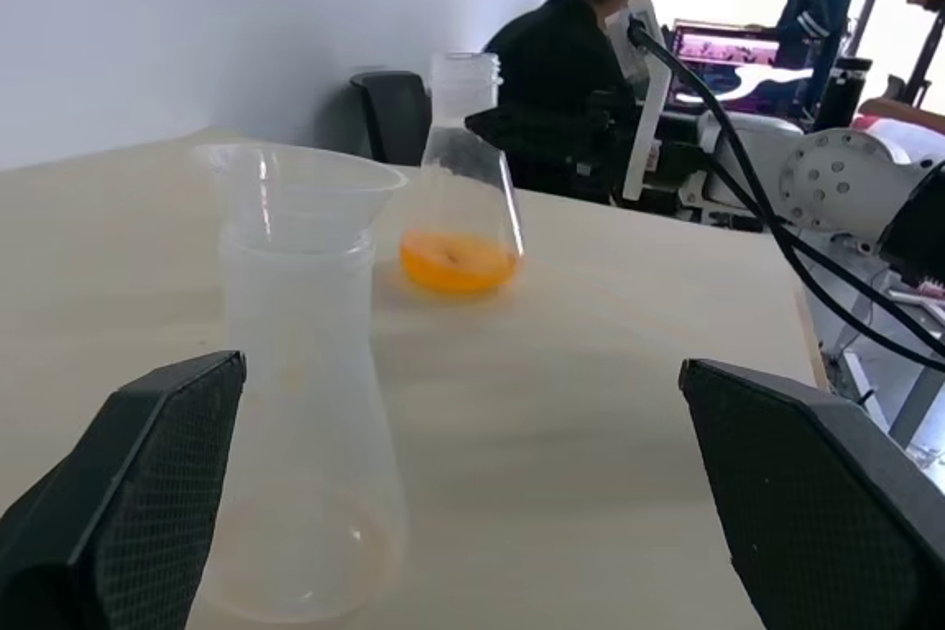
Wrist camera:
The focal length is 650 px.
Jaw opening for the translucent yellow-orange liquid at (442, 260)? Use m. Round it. Just about 0.04 m.
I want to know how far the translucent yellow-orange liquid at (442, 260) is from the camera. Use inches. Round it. Depth: 17 in.
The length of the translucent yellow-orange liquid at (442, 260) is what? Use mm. It's about 83 mm long.
